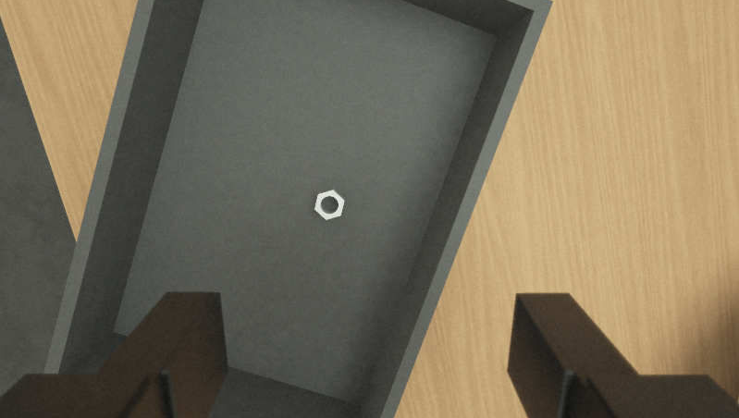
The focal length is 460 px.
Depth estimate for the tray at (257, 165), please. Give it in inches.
around 8.7 inches
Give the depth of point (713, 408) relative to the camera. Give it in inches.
around 2.9 inches
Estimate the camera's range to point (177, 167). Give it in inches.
around 8.6 inches
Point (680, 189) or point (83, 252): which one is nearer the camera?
point (83, 252)
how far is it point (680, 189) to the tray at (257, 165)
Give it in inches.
around 8.4 inches
